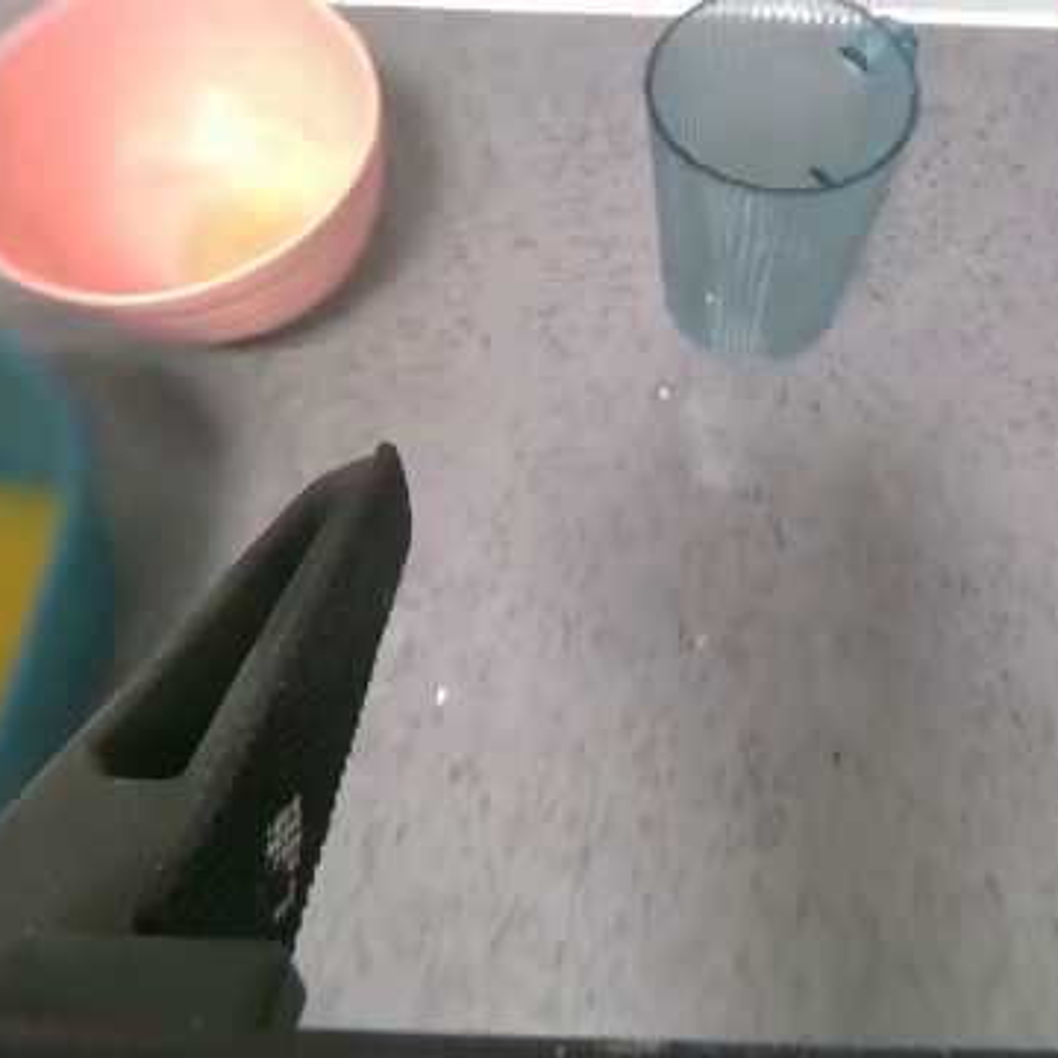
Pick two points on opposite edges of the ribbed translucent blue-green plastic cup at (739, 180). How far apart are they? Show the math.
Physical size ≈ 7.2 cm
Edge pixels: (656, 180), (889, 180)
Size in the image = 889 − 656 = 233 px
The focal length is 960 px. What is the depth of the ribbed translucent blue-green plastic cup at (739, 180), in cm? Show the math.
Depth = focal length × physical size / size in the image = 960 × 7.2 / 233 = 29.7 cm
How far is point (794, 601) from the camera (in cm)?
34.5
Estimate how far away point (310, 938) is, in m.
0.303
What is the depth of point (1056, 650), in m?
0.339
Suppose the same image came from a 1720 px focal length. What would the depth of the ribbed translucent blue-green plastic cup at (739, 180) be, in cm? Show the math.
Depth = focal length × physical size / size in the image = 1720 × 7.2 / 233 = 53.2 cm
